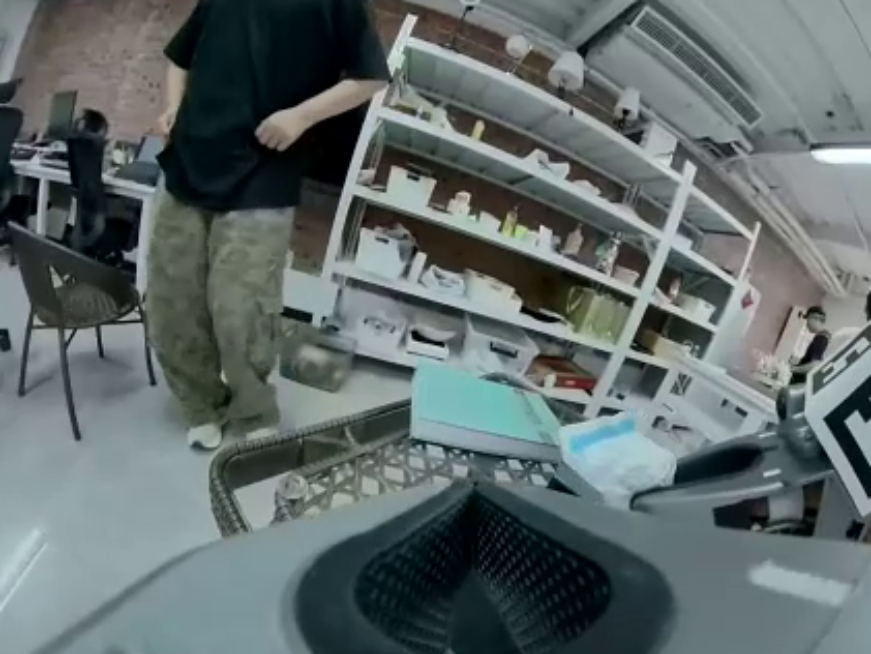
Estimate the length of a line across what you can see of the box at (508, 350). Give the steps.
True size ≈ 41.3 cm
Endpoints: (465, 341), (534, 356)
Size in pixels = √((534 - 465)² + (356 - 341)²) = 71 px
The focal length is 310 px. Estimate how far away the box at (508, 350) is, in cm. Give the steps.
Distance = focal length · true size / size in pixels = 310 · 41.3 / 71 = 180.3 cm
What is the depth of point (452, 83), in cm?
165.4
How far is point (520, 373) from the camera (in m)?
1.851
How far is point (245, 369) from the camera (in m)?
0.835
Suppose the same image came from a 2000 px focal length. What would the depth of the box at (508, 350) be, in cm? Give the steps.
Distance = focal length · true size / size in pixels = 2000 · 41.3 / 71 = 1163.4 cm
